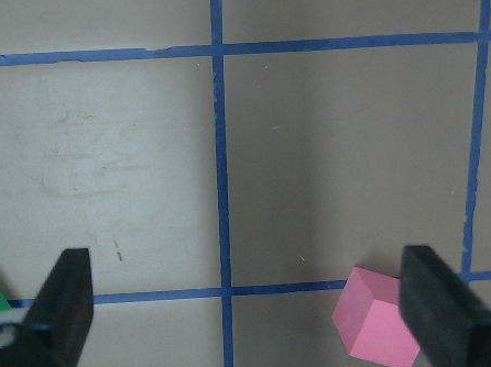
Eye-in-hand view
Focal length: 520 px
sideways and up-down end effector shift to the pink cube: right 130 mm, down 197 mm
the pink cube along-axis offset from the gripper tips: 266 mm
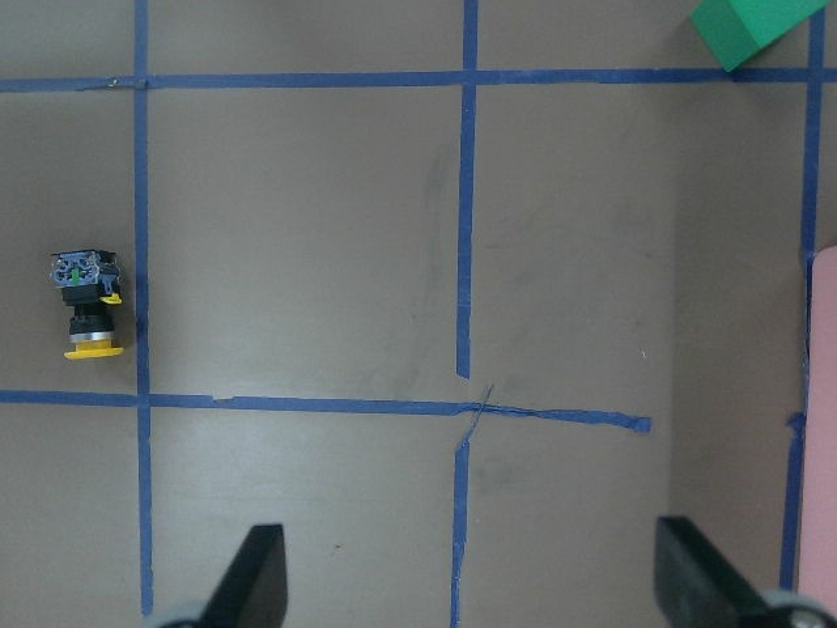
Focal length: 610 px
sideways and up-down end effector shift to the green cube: right 181 mm, up 212 mm
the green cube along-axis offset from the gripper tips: 238 mm
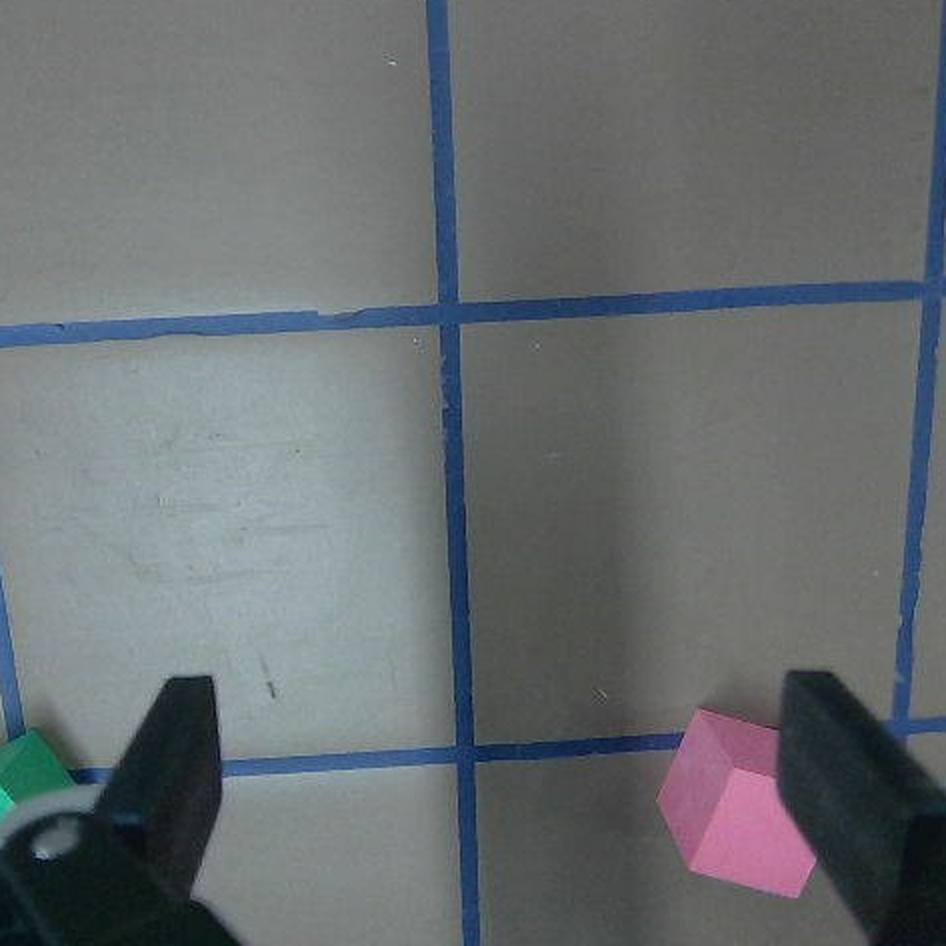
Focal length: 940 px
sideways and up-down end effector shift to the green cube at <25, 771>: left 224 mm, down 181 mm
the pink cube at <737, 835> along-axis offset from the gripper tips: 266 mm
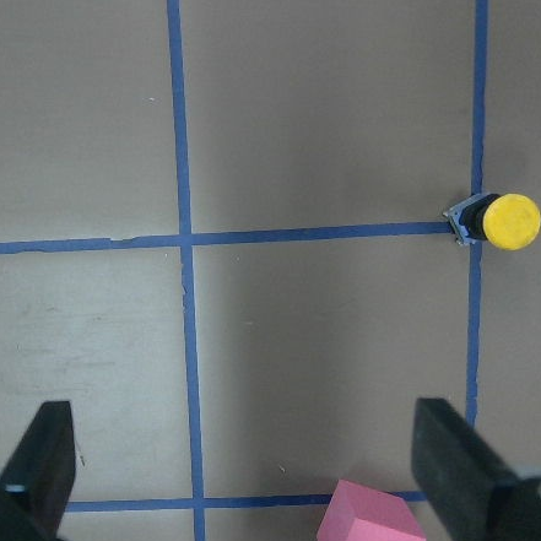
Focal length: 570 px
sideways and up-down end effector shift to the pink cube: right 116 mm, down 221 mm
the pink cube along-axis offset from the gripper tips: 255 mm
